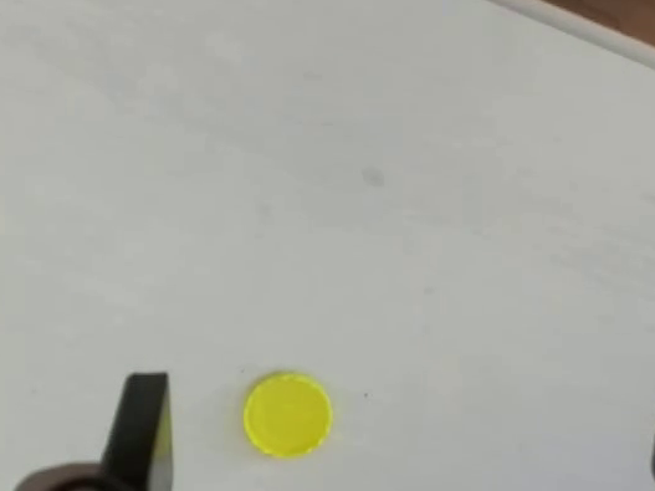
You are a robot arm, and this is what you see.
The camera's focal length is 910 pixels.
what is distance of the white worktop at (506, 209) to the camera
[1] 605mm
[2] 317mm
2
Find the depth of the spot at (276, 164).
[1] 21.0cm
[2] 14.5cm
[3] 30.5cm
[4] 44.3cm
3
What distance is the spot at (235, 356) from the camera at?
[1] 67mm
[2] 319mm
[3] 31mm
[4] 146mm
2
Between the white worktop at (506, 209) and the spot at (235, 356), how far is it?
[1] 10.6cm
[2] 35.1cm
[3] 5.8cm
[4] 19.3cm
1
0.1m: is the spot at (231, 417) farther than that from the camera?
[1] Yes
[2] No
1
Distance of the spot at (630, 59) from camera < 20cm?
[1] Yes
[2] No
2
